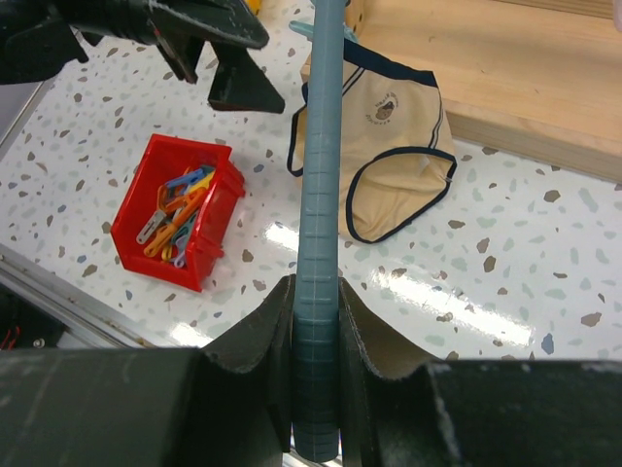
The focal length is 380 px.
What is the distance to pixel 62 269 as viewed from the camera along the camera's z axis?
56.4cm

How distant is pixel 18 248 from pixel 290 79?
499 millimetres

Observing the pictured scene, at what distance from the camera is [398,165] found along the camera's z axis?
470 mm

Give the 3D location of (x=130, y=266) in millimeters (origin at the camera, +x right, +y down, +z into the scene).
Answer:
(-247, 35, 499)

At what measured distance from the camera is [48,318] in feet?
1.748

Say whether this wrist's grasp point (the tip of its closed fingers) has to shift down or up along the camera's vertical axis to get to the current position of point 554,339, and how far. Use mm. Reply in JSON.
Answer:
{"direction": "down", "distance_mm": 90}

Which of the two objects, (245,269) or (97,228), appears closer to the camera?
(245,269)

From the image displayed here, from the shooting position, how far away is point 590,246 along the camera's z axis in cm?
42.8

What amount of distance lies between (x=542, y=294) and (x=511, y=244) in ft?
0.211

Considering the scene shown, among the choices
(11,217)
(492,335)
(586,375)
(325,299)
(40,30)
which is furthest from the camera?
(11,217)

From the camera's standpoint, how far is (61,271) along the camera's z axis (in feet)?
1.849

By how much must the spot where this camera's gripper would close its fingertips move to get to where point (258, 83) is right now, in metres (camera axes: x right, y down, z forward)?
(-0.058, -0.170, 0.222)

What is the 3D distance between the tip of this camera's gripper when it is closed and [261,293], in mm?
353

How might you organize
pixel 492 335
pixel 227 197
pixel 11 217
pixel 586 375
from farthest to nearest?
pixel 11 217 → pixel 227 197 → pixel 492 335 → pixel 586 375

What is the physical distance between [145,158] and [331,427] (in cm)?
48.2

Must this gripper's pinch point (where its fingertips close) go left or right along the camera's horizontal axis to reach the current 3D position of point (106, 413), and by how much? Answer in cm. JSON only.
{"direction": "left", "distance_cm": 1.6}

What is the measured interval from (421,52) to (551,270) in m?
0.341

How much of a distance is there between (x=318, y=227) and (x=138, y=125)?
61.8 centimetres

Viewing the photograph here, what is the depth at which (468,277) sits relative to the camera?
0.446 meters

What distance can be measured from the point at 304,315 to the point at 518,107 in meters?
0.500

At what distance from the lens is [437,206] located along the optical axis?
477 mm

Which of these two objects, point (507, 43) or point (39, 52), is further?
point (507, 43)

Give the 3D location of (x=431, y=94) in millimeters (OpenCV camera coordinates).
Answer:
(126, -162, 427)

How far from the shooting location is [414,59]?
537mm

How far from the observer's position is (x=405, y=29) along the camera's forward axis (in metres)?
0.554

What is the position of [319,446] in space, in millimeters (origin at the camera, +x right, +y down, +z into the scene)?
(0, 52, 96)

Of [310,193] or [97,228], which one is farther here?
[97,228]
